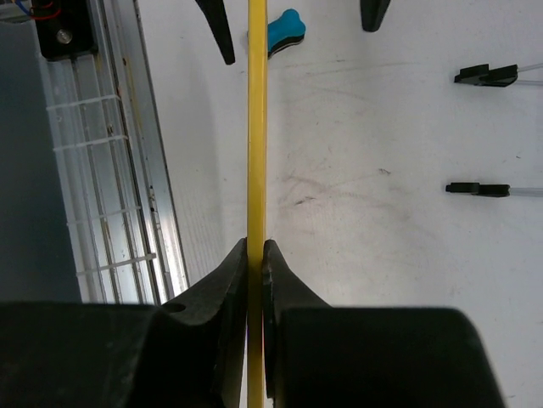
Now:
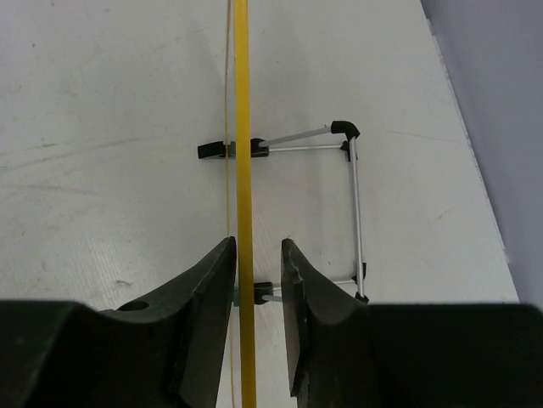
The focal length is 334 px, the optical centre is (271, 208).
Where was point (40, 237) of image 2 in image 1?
[328, 128]
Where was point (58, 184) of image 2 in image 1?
[344, 90]
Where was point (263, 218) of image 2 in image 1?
[497, 137]
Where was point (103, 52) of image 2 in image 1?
out of view
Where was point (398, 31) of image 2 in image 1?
out of view
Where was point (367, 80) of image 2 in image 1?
out of view
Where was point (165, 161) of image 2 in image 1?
[424, 82]
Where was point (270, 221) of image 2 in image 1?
[502, 140]
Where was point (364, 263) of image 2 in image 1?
out of view
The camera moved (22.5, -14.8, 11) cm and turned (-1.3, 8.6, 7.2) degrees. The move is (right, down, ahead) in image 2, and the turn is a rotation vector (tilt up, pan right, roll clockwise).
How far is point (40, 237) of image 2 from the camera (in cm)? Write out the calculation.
Same point in image 1: (328, 128)
Lens distortion: small
Corrected for the turn = (328, 128) rotated by (1.3, -8.6, -7.2) degrees = (267, 118)
Disparity in x = 267 - 40 = 227 px
Pixels from centre = 267 - 271 = -4 px
Depth = (focal length × move right - pixels from centre × move ahead) / disparity = (334 × 22.5 - (-4) × 11) / 227 = (7515 - (-44)) / 227 = 7559 / 227 = 33.3 cm
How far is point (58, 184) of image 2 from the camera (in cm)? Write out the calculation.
Same point in image 1: (344, 90)
Lens distortion: small
Corrected for the turn = (344, 90) rotated by (1.3, -8.6, -7.2) degrees = (278, 79)
Disparity in x = 278 - 58 = 220 px
Pixels from centre = 278 - 271 = 7 px
Depth = (focal length × move right - pixels from centre × move ahead) / disparity = (334 × 22.5 - 7 × 11) / 220 = (7515 - 77) / 220 = 7438 / 220 = 33.8 cm
